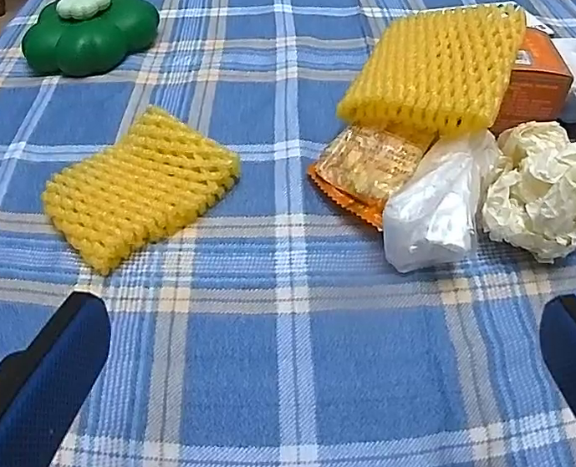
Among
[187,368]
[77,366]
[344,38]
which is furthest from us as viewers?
[344,38]

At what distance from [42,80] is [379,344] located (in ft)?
0.854

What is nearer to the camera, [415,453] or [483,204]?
[415,453]

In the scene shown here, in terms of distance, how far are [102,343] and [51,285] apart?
11.6 centimetres

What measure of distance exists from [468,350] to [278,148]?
136 millimetres

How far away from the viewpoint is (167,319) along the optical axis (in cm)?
19.9

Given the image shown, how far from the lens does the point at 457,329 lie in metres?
0.194

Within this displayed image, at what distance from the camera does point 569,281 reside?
0.668ft

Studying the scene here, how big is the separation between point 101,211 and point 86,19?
15.7 cm

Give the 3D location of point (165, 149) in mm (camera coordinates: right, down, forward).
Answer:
(-58, -38, 235)

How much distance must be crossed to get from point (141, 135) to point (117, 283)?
7.5 centimetres

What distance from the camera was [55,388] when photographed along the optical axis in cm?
8.7

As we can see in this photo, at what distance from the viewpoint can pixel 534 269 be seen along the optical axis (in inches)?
8.23

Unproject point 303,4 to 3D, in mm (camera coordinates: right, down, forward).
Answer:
(10, -169, 355)

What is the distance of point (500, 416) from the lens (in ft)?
0.558

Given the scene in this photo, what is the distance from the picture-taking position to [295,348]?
0.191m

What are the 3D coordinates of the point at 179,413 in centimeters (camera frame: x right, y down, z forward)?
(-3.9, 6.6, 17.5)

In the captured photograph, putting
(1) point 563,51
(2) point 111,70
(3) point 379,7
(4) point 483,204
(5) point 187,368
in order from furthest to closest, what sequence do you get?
(3) point 379,7 → (2) point 111,70 → (1) point 563,51 → (4) point 483,204 → (5) point 187,368

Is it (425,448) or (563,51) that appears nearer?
(425,448)

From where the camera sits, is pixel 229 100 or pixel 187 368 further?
pixel 229 100

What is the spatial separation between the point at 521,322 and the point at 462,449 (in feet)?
0.199

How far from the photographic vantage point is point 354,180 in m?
0.225

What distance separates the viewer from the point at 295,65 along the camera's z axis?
0.301 meters
